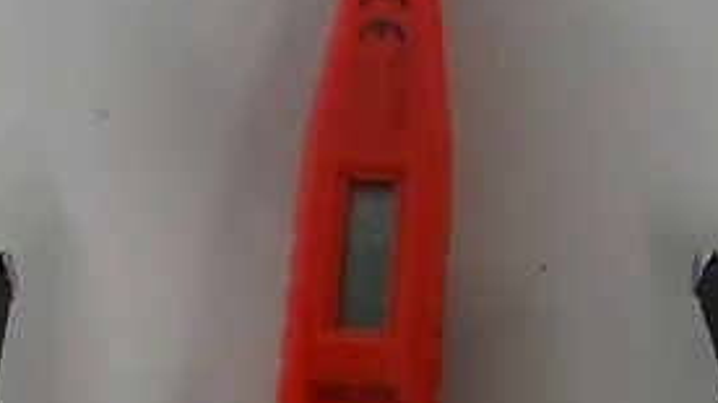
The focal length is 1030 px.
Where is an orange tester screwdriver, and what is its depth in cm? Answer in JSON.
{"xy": [360, 287], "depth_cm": 10.7}
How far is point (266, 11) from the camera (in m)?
0.13
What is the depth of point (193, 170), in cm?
12.6
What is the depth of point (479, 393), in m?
0.11
